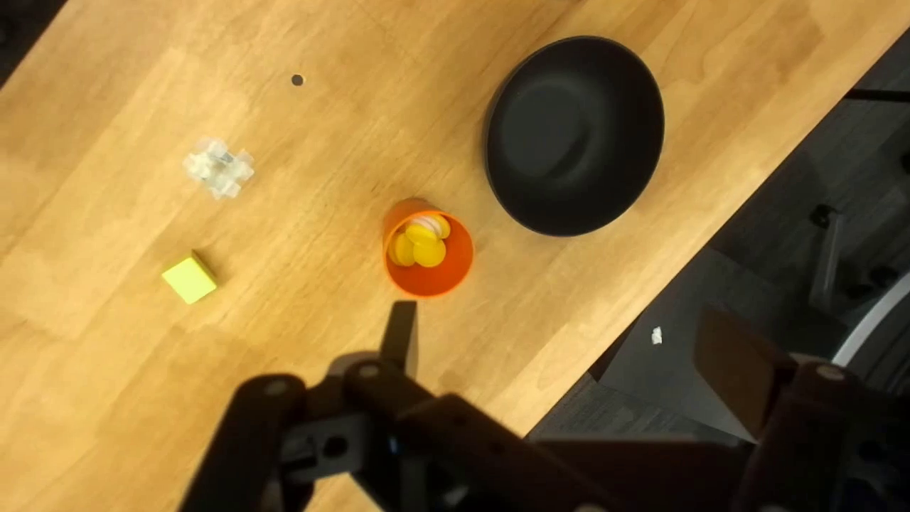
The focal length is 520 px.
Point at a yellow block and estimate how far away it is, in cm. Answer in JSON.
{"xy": [190, 279], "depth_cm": 44.3}
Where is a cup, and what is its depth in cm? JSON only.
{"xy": [455, 271], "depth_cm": 45.6}
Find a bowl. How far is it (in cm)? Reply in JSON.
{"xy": [569, 136], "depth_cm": 51.2}
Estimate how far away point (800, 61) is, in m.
0.55
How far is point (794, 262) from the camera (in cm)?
158.6
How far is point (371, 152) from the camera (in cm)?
47.1
